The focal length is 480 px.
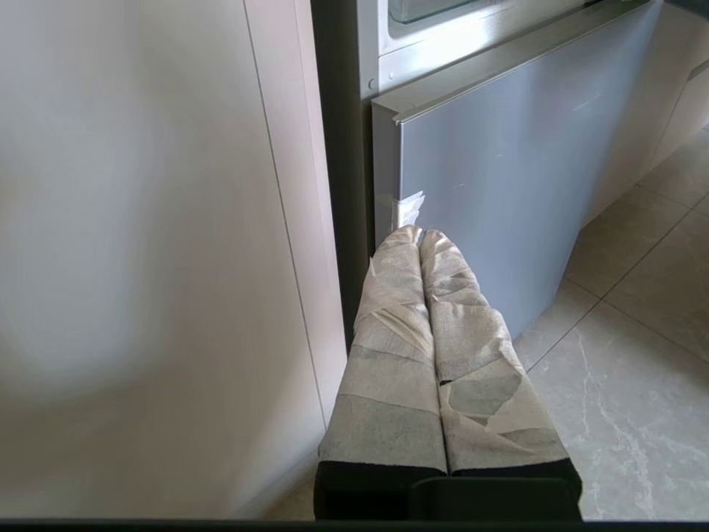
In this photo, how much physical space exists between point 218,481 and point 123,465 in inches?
8.08

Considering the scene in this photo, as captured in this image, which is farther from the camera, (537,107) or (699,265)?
(699,265)

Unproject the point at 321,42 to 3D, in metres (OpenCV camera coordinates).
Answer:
(-0.034, -0.228, 0.500)

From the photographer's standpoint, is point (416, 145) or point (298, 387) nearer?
point (416, 145)

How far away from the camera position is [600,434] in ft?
3.459

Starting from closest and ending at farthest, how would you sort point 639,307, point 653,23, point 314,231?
point 314,231 < point 653,23 < point 639,307

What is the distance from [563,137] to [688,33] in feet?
2.390

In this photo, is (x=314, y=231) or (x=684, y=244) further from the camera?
(x=684, y=244)

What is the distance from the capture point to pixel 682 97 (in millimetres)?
1398

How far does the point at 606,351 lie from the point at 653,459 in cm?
28.0

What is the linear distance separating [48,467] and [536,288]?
94.5 cm

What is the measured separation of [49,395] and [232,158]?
290 millimetres

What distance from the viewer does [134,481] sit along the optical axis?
2.081 feet

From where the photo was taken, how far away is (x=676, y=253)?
1440 mm

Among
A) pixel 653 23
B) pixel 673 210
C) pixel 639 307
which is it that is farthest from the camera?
pixel 673 210

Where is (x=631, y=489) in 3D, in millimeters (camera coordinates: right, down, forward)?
(567, 460, 969)

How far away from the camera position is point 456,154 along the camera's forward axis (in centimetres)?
57.6

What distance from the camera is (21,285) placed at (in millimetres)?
405

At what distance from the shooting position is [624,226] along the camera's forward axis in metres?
1.532

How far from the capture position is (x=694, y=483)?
0.973m

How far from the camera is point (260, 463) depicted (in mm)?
833

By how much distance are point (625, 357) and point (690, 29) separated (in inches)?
32.23

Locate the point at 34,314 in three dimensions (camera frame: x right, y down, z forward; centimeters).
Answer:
(-27.4, 4.2, 42.6)
